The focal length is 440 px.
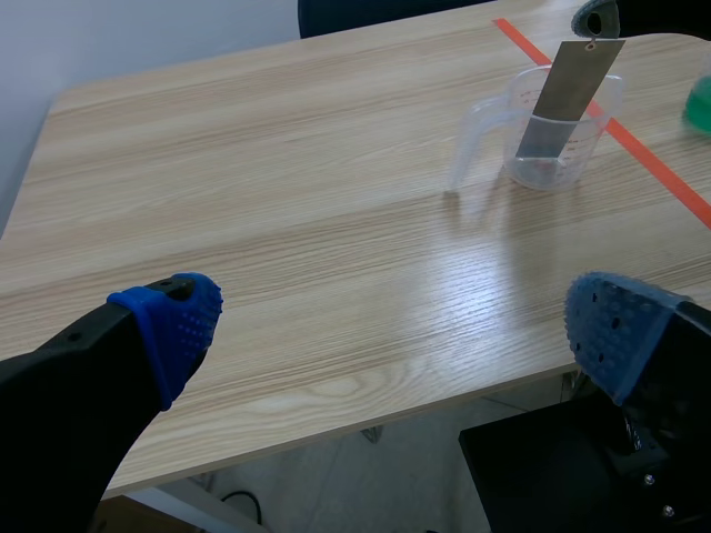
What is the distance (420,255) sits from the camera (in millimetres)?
387

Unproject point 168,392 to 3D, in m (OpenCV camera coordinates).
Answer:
(-0.042, 0.026, 0.095)

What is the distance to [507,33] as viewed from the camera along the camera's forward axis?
2.033ft

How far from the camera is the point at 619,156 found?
444 mm

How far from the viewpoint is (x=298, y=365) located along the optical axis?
331 millimetres

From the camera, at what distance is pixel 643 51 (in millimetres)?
560

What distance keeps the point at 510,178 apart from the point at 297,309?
0.825ft

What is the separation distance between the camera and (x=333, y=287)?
14.71 inches

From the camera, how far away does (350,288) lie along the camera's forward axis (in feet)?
1.219

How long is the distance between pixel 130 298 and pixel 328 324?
268mm

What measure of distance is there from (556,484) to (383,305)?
305 millimetres

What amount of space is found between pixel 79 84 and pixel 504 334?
0.675 meters

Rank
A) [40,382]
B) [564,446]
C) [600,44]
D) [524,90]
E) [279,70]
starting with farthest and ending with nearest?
[279,70], [564,446], [524,90], [600,44], [40,382]

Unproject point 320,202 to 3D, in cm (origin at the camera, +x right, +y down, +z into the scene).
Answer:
(-3.8, -7.2, 43.8)

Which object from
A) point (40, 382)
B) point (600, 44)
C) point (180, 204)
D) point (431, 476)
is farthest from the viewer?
point (431, 476)

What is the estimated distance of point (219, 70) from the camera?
0.622 meters

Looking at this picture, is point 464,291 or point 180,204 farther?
point 180,204

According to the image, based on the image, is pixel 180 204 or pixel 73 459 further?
pixel 180 204

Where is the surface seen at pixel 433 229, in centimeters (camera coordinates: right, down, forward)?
(6.9, -4.2, 40.5)

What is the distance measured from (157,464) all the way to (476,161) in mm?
395

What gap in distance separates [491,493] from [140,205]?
490 millimetres

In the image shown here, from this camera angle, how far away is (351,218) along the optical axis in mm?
421

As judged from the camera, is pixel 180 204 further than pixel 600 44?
Yes
